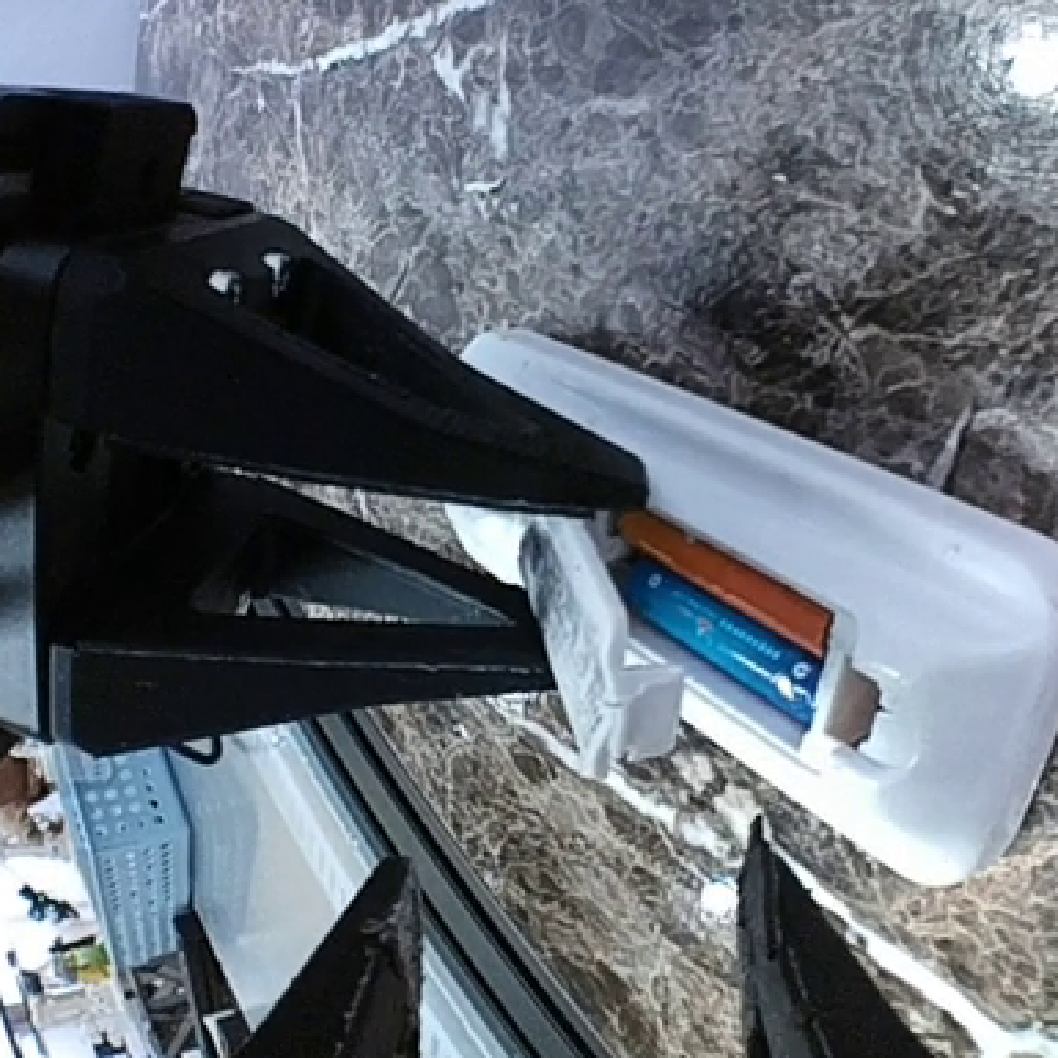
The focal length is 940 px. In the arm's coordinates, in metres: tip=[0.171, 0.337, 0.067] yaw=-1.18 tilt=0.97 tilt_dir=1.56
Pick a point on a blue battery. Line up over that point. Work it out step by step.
Blue battery: pixel (726, 638)
Going straight down, the gripper lands at: (807, 790)
Offset right in the image ≈ -0.017 m
Offset up in the image ≈ 0.018 m
Image right, in the arm's axes = (cos(yaw), sin(yaw)) = (cos(-1.18), sin(-1.18)) = (0.381, -0.925)
Image up, in the arm's axes = (-sin(yaw), cos(yaw)) = (0.925, 0.381)
Move = offset right × image right + offset up × image up = -0.017 × (0.381, -0.925) + 0.018 × (0.925, 0.381) = (0.010, 0.023) m
Target = tip + move = (0.171, 0.337) + (0.010, 0.023) = (0.181, 0.360) m
Length of the move = √(0.010² + 0.023²) = 0.025 m
Lined up before the move (within 0.02 m)? 0.025 ≥ 0.02, so no
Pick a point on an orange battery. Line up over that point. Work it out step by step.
Orange battery: pixel (740, 583)
Going straight down, the gripper lands at: (807, 790)
Offset right in the image ≈ -0.014 m
Offset up in the image ≈ 0.026 m
Image right, in the arm's axes = (cos(yaw), sin(yaw)) = (cos(-1.18), sin(-1.18)) = (0.381, -0.925)
Image up, in the arm's axes = (-sin(yaw), cos(yaw)) = (0.925, 0.381)
Move = offset right × image right + offset up × image up = -0.014 × (0.381, -0.925) + 0.026 × (0.925, 0.381) = (0.019, 0.023) m
Target = tip + move = (0.171, 0.337) + (0.019, 0.023) = (0.190, 0.360) m
Length of the move = √(0.019² + 0.023²) = 0.030 m
Lined up before the move (within 0.02 m)? 0.030 ≥ 0.02, so no
